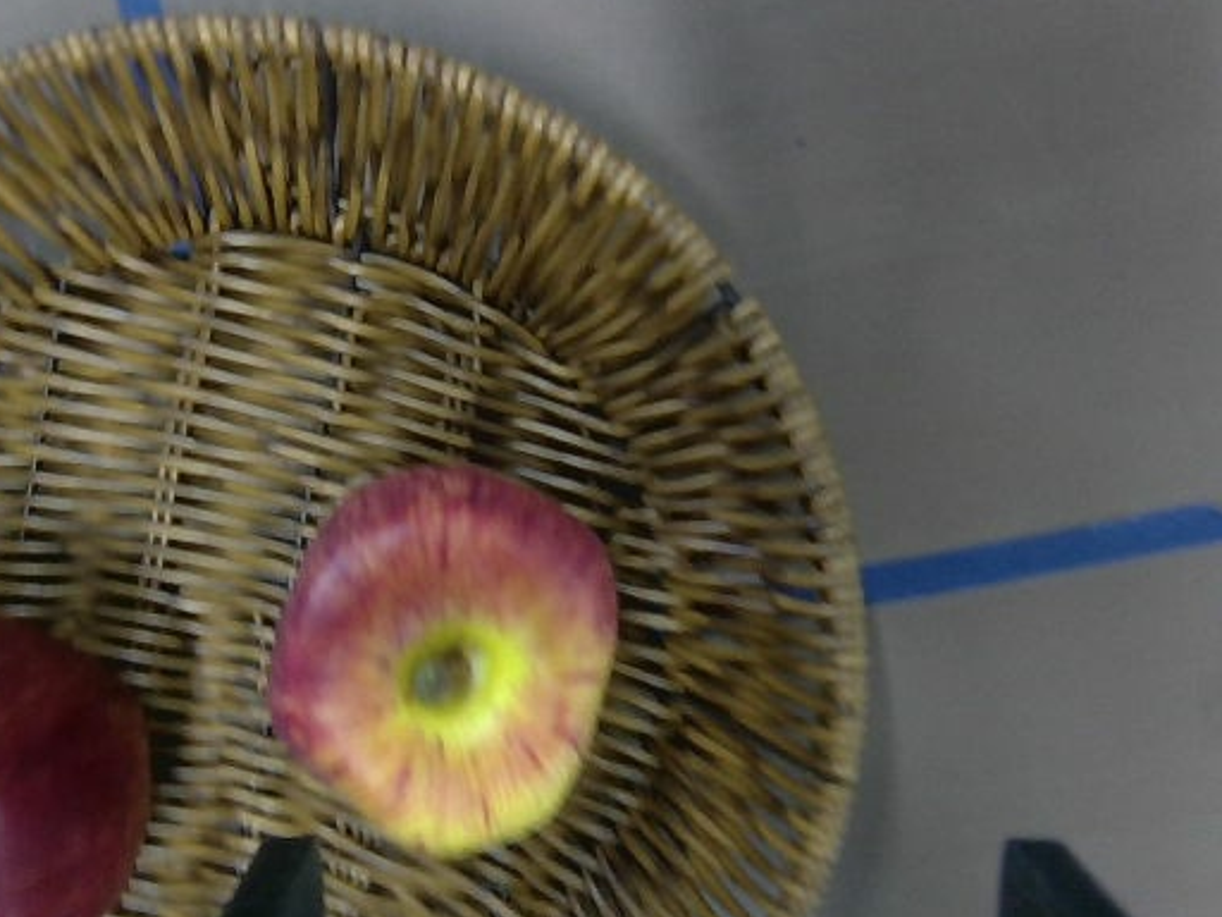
[INFO] the apple @ 447,636 est. width: 5.8 centimetres.
[INFO] viewer distance to the apple @ 447,636: 19.4 centimetres.
